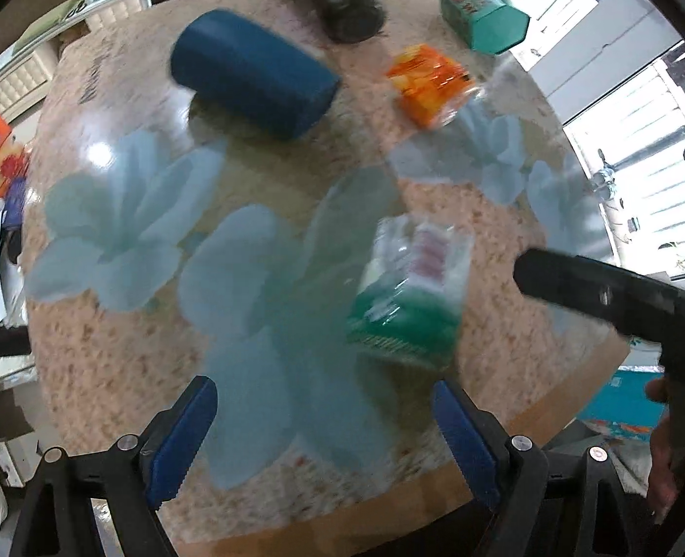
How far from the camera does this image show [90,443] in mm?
141

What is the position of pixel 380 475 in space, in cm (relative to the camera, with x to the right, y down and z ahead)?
(2.9, 14.3, 18.6)

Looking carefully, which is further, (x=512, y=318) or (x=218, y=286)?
(x=512, y=318)

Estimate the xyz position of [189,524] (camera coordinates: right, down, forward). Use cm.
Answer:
(-11.4, 18.3, 14.7)

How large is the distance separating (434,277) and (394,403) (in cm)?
10.1

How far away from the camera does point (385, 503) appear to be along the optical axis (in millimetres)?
182

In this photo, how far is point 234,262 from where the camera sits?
19.0 cm

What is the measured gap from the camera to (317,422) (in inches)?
7.24

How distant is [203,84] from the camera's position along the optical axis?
0.165m

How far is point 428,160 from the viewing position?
23.7cm

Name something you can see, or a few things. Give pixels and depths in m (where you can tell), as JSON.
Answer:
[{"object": "round table", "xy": [286, 502], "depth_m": 0.168}, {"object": "clear plastic cup", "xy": [409, 292]}]

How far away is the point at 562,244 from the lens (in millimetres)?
264

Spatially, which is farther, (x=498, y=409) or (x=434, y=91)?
(x=498, y=409)

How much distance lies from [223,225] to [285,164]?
64mm

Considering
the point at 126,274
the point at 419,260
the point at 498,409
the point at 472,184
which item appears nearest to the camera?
the point at 419,260

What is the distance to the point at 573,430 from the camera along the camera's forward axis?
22.3 centimetres

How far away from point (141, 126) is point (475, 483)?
307 mm

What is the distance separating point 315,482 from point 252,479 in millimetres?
44
